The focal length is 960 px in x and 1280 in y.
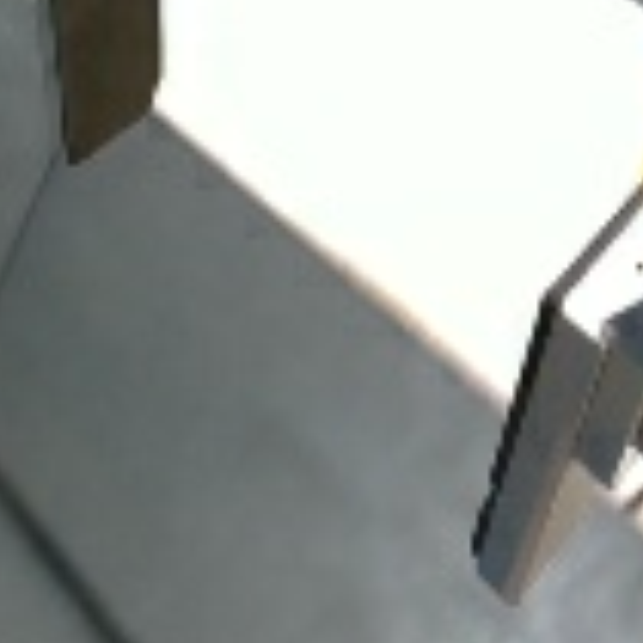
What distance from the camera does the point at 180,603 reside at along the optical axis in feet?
1.459

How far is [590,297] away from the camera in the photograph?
106 millimetres

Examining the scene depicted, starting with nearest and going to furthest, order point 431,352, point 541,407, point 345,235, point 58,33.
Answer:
point 541,407, point 58,33, point 431,352, point 345,235

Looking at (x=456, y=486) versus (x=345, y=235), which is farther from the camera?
(x=345, y=235)

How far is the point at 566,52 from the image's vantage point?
0.592m

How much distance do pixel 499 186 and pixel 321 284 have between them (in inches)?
5.17

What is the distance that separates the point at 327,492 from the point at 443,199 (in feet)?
0.663

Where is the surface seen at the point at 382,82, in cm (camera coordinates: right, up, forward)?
(3.8, 11.4, 64.9)

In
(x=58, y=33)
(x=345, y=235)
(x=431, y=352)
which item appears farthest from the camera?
(x=345, y=235)

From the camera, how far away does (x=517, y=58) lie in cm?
60.6

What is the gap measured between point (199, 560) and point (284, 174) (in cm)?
27.4

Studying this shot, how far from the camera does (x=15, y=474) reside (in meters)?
0.489

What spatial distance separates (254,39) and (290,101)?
1.94 inches

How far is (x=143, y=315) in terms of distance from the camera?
0.536 meters

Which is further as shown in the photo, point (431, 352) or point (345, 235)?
point (345, 235)

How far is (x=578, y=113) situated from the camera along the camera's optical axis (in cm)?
58.5

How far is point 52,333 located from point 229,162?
0.204m

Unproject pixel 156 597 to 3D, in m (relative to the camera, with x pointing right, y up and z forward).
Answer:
(-0.079, -0.099, 0.447)

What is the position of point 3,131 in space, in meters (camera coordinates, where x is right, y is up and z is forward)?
(-0.192, 0.086, 0.578)

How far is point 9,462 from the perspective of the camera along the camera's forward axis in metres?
0.493

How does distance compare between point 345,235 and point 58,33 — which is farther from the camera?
point 345,235

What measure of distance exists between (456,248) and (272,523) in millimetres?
211

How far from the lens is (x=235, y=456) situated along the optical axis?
1.591 feet
